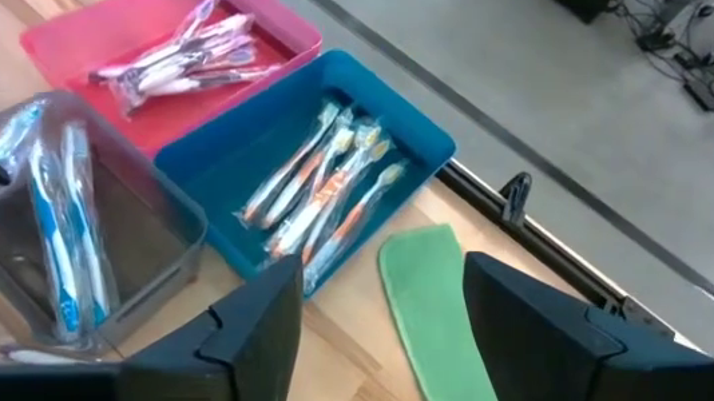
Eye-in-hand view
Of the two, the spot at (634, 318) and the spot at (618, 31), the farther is the spot at (618, 31).
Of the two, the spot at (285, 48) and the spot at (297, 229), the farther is the spot at (285, 48).
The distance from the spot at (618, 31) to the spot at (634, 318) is 2584 millimetres.
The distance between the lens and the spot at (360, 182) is 481 millimetres.
